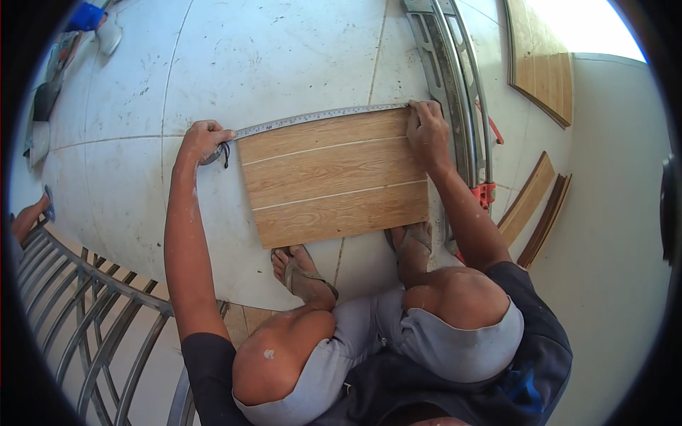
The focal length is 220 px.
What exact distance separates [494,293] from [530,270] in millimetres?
821

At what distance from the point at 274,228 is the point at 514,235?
0.776 metres

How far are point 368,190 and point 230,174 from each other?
1.040ft

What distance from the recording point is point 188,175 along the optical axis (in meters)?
0.300

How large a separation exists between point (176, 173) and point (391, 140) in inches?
16.91

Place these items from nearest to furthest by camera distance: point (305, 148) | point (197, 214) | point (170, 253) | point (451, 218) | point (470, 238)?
point (170, 253)
point (197, 214)
point (470, 238)
point (451, 218)
point (305, 148)

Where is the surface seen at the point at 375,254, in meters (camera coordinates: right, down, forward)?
(0.080, 0.113, 0.560)

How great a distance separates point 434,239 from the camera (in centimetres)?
57.8

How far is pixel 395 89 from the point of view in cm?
42.0

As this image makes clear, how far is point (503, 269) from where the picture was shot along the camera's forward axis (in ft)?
0.899

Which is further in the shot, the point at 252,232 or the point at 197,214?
the point at 252,232

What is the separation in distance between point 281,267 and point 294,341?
0.320 metres

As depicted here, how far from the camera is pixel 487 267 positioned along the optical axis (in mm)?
309

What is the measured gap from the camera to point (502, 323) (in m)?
0.137

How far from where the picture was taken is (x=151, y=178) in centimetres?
42.3

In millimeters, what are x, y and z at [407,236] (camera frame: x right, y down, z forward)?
(152, 61, 513)

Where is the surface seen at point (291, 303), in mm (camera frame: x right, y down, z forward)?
(-166, 286, 621)

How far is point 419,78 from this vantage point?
407 mm

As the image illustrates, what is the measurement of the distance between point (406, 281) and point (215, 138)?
547 mm

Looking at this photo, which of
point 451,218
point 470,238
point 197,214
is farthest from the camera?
point 451,218

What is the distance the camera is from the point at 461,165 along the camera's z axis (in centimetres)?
47.6

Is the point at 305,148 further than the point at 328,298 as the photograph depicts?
No
